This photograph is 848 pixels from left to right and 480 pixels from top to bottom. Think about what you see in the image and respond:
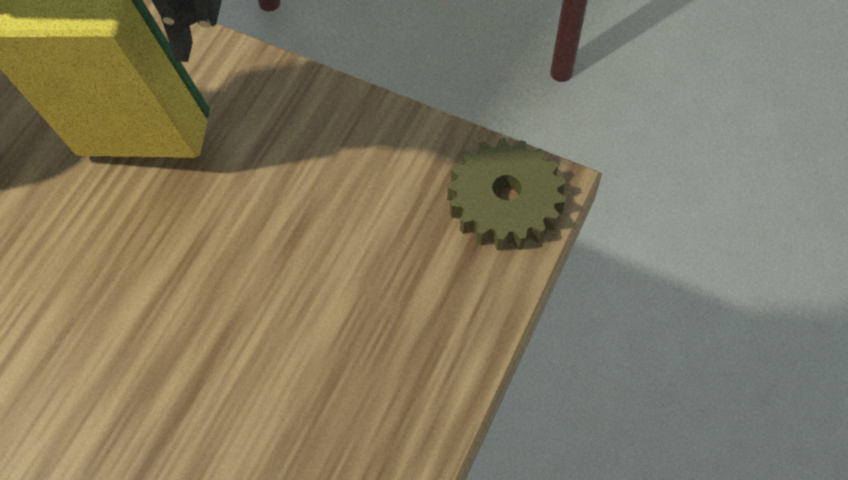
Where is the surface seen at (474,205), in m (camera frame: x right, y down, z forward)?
(0.025, -0.017, 0.554)

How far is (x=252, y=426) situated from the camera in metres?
0.510

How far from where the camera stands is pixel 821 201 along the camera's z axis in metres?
1.289

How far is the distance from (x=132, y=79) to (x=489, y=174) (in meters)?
0.179

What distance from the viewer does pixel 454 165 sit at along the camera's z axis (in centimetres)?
56.5

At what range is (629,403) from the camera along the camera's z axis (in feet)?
3.835

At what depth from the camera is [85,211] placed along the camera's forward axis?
56.4 centimetres

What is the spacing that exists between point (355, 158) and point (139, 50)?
135 mm

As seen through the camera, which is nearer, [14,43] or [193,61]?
[14,43]

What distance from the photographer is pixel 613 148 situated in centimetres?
132.1

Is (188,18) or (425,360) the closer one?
(188,18)

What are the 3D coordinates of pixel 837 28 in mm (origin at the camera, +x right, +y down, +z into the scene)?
(520, -266, 1411)

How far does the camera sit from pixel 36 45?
0.479 meters

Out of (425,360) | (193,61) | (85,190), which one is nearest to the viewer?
(425,360)

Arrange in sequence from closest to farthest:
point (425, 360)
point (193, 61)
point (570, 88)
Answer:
point (425, 360)
point (193, 61)
point (570, 88)

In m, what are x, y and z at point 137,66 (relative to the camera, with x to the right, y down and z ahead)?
(-0.125, -0.075, 0.488)

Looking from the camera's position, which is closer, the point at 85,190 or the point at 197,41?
the point at 85,190

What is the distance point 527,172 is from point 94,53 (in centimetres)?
21.5

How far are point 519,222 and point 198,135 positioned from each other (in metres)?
0.164

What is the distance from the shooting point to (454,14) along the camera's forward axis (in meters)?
1.416

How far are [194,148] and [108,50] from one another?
85 millimetres

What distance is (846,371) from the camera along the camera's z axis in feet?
3.898

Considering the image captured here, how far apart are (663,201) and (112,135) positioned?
0.855 m
